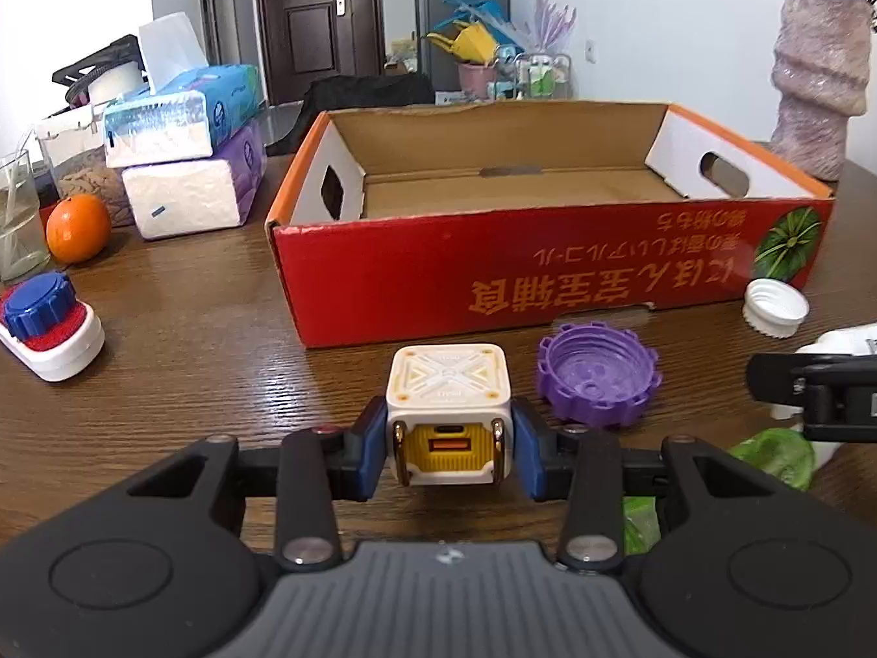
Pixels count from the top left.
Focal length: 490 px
If I tell a helper to swap the purple lid seen at column 596, row 373 with the white cap seen at column 773, row 308, in which direction would they carry the purple lid seen at column 596, row 373 across the image, right or left?
Right.
To widen the gap between the purple lid seen at column 596, row 373 and the cream cube charger seen at column 448, row 396 by nudging only the cream cube charger seen at column 448, row 396, which side of the cream cube charger seen at column 448, row 396 do you touch, right or left, in the camera's view?
Right.
Where should a robot be, right or left of the white cap seen at column 773, row 308, to push it away from the side edge of the picture it's nearest?
Right.
